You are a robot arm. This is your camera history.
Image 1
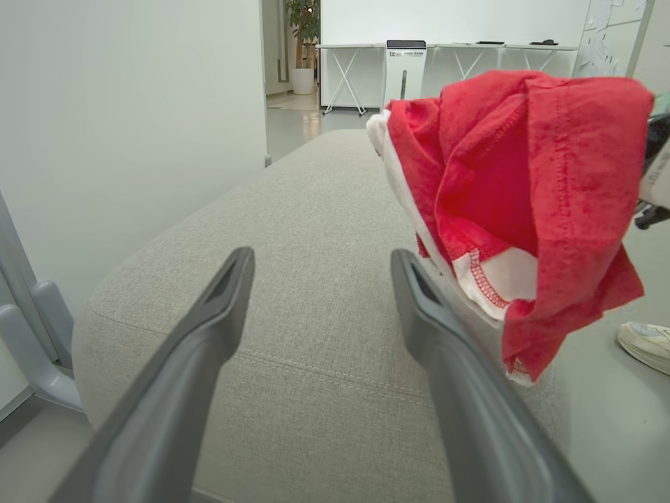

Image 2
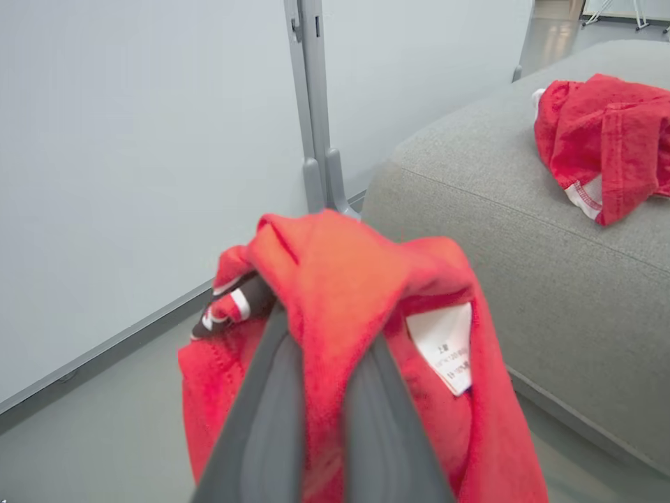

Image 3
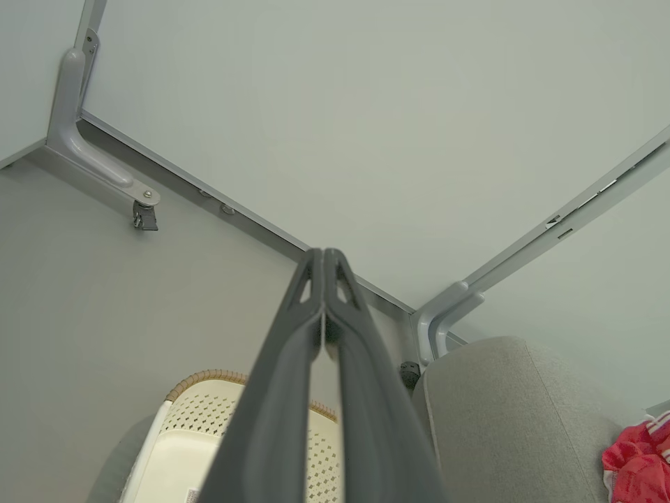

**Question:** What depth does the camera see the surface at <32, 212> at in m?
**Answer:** 0.531 m

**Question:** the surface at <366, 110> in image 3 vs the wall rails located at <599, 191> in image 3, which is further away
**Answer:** the wall rails located at <599, 191> in image 3

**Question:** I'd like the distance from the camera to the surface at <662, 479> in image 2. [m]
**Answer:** 0.464 m

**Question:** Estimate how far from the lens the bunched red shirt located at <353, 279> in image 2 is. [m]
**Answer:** 0.079 m

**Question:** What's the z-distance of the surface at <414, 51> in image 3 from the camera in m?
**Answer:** 0.573 m

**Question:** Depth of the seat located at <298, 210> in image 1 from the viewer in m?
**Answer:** 0.523 m

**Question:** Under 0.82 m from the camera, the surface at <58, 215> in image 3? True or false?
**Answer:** true

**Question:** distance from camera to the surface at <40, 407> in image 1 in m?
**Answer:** 0.581 m

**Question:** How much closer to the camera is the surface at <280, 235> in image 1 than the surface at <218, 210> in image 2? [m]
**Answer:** 0.182 m

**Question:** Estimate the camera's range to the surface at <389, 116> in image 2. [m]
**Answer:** 0.866 m

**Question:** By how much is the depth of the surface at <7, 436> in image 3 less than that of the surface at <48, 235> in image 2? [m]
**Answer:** 0.088 m

